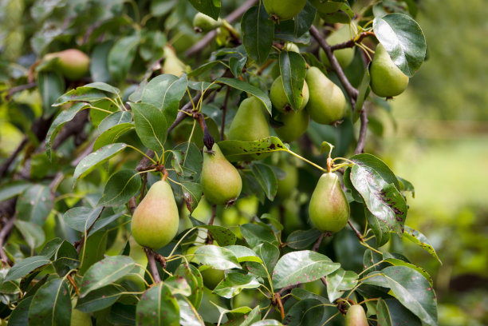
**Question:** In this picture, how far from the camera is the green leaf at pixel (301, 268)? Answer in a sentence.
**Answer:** In this image, the depth of the green leaf at pixel (301, 268) is roughly 29.9 inches.

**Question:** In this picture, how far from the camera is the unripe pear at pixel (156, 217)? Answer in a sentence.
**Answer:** In this image, the depth of the unripe pear at pixel (156, 217) is roughly 28.6 inches.

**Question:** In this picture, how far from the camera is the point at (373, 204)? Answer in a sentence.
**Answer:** In this image, the depth of the point at (373, 204) is roughly 30.4 inches.

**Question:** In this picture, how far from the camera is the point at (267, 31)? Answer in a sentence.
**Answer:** In this image, the depth of the point at (267, 31) is roughly 33.5 inches.

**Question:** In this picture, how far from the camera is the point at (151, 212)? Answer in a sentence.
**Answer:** In this image, the depth of the point at (151, 212) is roughly 28.6 inches.

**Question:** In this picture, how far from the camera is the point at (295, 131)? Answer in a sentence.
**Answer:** In this image, the depth of the point at (295, 131) is roughly 35.4 inches.

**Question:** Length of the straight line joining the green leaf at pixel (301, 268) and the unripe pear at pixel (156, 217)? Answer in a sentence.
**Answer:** The unripe pear at pixel (156, 217) lies at a distance from the green leaf at pixel (301, 268) of about 6.8 inches.

